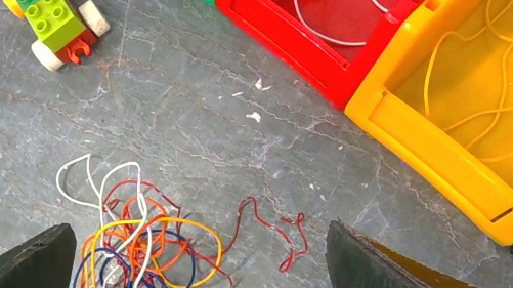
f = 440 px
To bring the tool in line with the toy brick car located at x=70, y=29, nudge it left.
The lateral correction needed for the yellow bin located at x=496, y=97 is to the right.
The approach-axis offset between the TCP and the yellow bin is 140 millimetres.
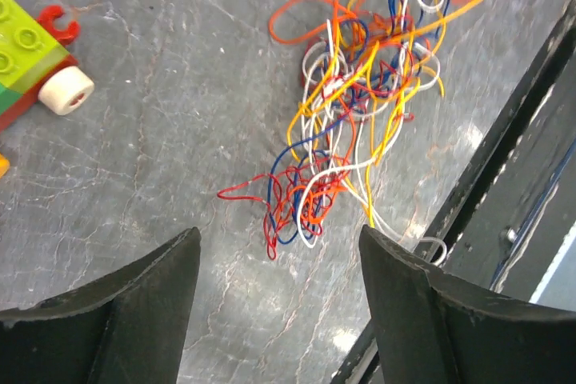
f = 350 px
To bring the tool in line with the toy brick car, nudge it left.
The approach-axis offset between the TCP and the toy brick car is 61 millimetres.
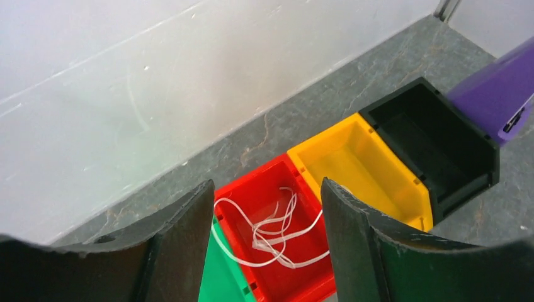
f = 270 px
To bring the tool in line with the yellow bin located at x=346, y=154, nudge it right.
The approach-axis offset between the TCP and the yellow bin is 199 millimetres.
